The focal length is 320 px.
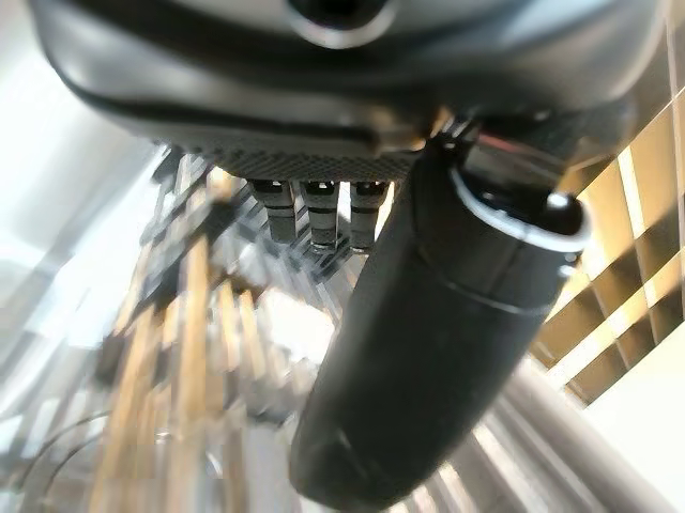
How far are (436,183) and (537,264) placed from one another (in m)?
0.021

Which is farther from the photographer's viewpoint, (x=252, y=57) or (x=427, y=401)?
(x=427, y=401)

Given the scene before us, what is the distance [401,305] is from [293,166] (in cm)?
3.8

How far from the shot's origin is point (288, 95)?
0.047 meters

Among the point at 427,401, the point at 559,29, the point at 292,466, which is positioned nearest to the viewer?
the point at 559,29

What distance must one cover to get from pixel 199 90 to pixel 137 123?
0.015 metres

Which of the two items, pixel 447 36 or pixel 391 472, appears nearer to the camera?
pixel 447 36

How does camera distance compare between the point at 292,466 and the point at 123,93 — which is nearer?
the point at 123,93

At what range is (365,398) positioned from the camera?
6.8 cm

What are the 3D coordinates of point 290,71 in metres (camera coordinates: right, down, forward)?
(-0.009, -0.026, 0.043)

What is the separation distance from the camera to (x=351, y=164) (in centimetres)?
6.5

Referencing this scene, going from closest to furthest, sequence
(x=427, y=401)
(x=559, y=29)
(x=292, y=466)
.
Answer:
(x=559, y=29) < (x=427, y=401) < (x=292, y=466)

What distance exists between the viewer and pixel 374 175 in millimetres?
69

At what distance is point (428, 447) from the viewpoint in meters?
0.070

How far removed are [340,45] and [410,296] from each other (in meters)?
0.040

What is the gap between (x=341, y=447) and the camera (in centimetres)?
7.5

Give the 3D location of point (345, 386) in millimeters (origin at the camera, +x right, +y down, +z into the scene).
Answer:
(-3, 26, 71)

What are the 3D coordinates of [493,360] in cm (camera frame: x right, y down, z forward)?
(2.6, 1.7, 6.1)

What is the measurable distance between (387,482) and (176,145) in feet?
0.282

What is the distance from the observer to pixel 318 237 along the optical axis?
185 millimetres

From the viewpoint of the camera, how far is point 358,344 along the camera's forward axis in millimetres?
68

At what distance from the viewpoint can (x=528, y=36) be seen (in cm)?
3.9

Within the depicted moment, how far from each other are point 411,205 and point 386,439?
50 mm
